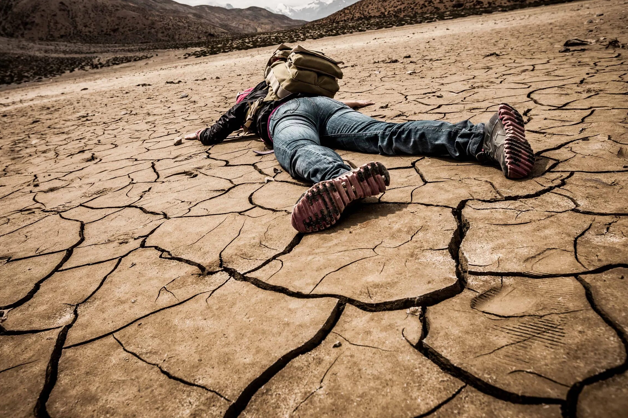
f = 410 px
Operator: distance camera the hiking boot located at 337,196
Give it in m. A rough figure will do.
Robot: 1.1
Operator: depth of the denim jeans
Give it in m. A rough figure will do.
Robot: 1.5
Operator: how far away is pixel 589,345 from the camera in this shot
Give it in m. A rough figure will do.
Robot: 0.7
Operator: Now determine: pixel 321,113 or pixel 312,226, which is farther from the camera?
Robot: pixel 321,113
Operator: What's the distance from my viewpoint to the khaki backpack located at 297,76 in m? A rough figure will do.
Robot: 1.5
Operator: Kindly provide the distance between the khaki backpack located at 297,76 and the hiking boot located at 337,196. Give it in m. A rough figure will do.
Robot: 0.6
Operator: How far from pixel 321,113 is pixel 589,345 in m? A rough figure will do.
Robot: 1.0
